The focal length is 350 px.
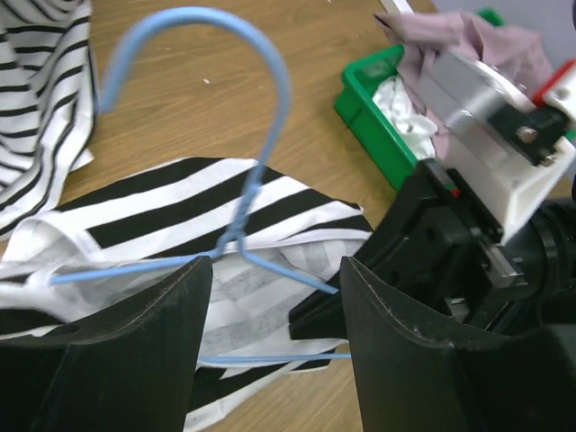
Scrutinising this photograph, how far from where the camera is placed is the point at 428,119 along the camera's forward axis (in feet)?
1.51

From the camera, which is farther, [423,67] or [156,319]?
[423,67]

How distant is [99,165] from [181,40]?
0.614 feet

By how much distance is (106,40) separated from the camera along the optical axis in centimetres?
38.0

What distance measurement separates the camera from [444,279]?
172mm

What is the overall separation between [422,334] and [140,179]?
0.30 meters

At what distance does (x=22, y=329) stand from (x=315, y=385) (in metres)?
0.25

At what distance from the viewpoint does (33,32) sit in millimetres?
311

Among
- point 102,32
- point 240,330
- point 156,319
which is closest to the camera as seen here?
point 156,319

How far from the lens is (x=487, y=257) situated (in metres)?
0.16

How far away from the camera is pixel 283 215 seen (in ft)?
1.05

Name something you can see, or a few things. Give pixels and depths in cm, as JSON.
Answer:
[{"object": "green bin", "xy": [360, 108], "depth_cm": 41.4}, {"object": "table", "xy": [298, 135], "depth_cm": 42.8}, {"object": "mauve garment", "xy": [468, 44], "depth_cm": 49.3}]

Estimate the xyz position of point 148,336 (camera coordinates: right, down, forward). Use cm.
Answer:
(-3.4, 2.8, 8.3)

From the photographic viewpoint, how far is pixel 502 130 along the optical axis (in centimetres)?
12.7

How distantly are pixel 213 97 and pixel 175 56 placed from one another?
6.6cm

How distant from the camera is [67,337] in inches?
2.61

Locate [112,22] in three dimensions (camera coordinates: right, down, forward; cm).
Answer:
(-19.9, -22.1, 39.0)

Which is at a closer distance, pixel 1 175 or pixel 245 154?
pixel 1 175
